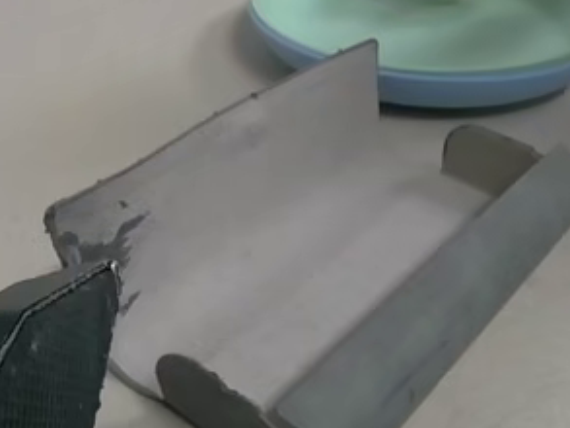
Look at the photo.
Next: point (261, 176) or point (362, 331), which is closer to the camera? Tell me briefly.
Point (362, 331) sits closer.
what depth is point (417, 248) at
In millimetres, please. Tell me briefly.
The depth is 268 mm.
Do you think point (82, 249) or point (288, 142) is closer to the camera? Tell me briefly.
point (82, 249)
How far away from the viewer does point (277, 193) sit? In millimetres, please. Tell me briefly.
Maybe 290 mm.
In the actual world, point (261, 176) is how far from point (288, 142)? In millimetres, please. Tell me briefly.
My estimate is 17 mm.
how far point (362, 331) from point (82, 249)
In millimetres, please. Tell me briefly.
Somewhere around 88 mm.
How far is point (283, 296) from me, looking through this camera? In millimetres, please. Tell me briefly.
It's roughly 251 mm from the lens.
